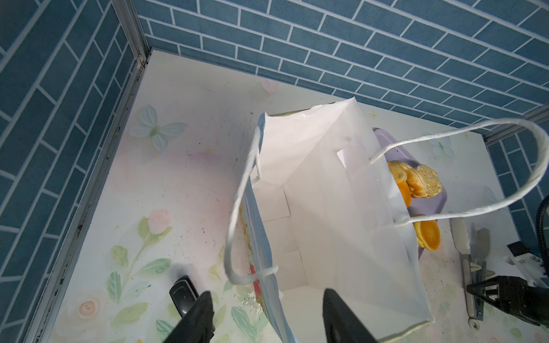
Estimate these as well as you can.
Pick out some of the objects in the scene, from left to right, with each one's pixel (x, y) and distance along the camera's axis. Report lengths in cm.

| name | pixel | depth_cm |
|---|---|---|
| black car key fob | [183, 294] | 31.7 |
| bread pastry | [416, 183] | 43.9 |
| bread pastry | [433, 187] | 49.6 |

